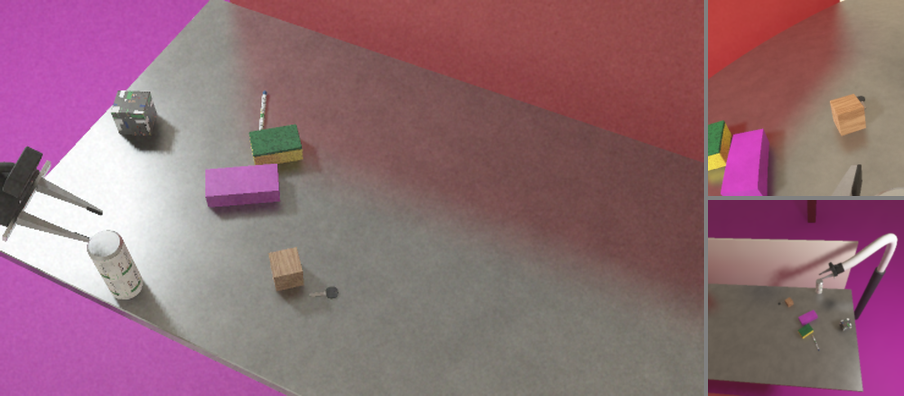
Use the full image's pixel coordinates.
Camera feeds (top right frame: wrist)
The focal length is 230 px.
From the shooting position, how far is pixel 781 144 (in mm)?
402

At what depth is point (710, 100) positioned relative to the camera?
2.012 feet

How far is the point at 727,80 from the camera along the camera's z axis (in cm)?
70.1

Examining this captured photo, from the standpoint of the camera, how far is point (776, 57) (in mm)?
779

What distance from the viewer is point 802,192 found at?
0.307 m

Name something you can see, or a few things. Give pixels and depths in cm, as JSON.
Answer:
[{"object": "sponge", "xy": [712, 146], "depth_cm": 37.9}, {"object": "block", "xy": [848, 114], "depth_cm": 36.5}]
